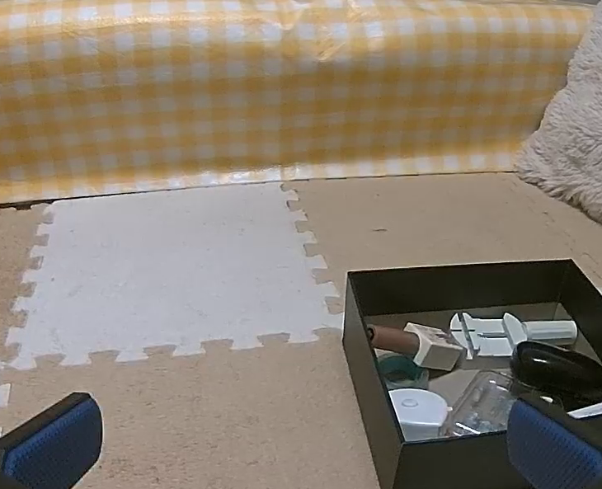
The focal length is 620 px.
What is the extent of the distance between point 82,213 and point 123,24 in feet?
0.72

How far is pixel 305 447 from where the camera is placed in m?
0.40

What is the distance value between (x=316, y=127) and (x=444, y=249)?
0.21 metres

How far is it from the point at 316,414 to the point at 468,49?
0.47m

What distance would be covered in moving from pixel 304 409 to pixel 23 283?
310mm

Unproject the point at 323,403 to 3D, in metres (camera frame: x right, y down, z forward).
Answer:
(0.016, 0.116, 0.438)

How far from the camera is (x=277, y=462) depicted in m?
0.39

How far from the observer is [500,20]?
0.68 meters

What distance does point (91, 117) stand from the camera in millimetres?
656

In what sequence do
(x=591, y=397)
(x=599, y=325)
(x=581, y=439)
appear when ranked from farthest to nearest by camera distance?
(x=599, y=325) > (x=591, y=397) > (x=581, y=439)

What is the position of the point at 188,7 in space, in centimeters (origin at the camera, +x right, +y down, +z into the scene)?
(-12.0, -25.3, 61.8)

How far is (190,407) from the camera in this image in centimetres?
43.2

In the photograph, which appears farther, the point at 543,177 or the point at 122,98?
the point at 543,177

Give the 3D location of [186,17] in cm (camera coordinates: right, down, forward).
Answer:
(-12.1, -24.0, 61.4)

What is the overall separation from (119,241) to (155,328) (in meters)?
0.16

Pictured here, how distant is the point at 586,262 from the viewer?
2.003 ft

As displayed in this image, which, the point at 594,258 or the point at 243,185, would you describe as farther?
the point at 243,185

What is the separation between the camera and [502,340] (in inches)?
18.63

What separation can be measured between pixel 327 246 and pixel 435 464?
32.5 cm

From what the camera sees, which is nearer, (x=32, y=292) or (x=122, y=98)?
(x=32, y=292)

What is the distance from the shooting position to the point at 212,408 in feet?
1.42

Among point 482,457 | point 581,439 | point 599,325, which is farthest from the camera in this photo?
point 599,325

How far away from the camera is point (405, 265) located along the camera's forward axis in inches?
23.60
